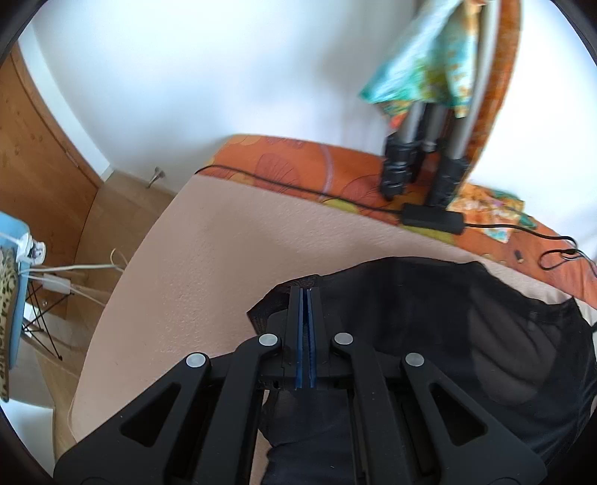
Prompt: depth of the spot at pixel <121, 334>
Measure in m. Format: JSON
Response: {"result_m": 0.189}

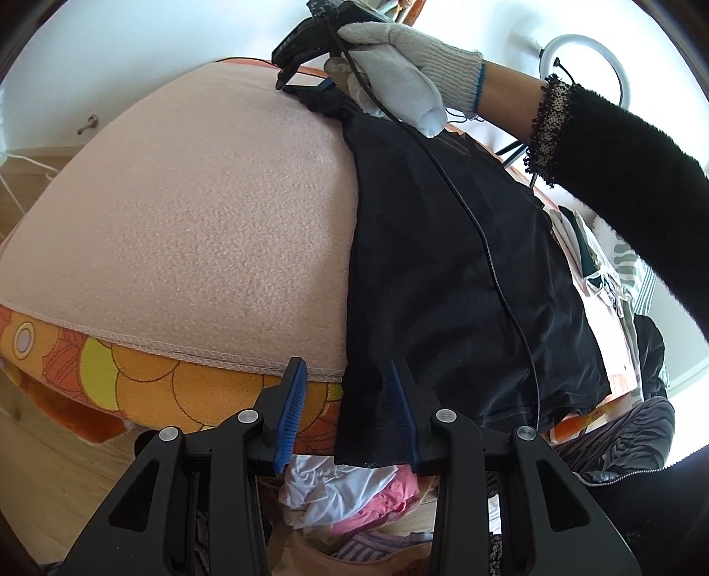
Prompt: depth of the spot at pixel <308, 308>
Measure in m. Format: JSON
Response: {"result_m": 0.148}

